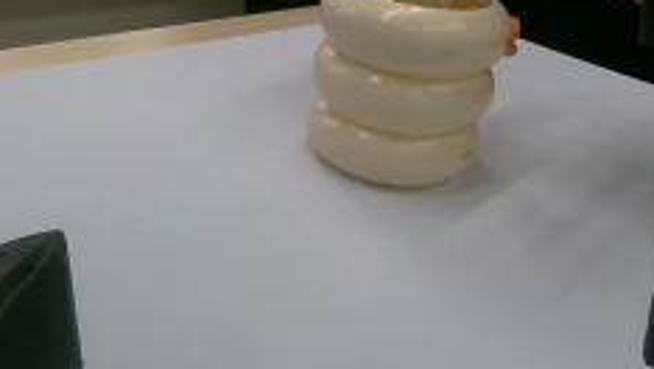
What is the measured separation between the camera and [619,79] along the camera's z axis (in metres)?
0.567

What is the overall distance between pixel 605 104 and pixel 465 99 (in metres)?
0.240

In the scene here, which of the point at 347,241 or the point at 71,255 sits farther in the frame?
the point at 347,241

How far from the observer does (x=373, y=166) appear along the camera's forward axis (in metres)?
0.333

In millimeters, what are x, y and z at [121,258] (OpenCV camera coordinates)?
(-90, 32, 260)

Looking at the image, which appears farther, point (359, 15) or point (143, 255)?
point (359, 15)

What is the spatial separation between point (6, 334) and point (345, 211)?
0.835ft

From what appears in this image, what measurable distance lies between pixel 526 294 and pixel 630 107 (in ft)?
0.981

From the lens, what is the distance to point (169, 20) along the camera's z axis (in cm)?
177.8

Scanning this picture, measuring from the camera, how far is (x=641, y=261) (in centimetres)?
31.4

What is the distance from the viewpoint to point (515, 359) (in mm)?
242

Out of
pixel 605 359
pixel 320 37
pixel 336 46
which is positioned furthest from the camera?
pixel 320 37

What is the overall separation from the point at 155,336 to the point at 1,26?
1.483 m

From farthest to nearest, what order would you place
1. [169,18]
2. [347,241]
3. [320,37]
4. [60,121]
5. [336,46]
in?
[169,18] > [320,37] > [60,121] > [336,46] > [347,241]

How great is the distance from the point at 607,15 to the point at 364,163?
0.832 m

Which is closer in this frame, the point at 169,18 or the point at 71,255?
the point at 71,255

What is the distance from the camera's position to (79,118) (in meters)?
0.365

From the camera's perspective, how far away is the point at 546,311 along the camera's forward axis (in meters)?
0.269

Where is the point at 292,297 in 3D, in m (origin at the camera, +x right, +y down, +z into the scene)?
(-0.015, 0.048, 0.254)

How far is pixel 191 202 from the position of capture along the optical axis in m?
0.306

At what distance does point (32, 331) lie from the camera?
0.073m

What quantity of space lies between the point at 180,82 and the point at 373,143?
173 mm

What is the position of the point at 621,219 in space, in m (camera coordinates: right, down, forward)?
(0.166, 0.020, 0.349)
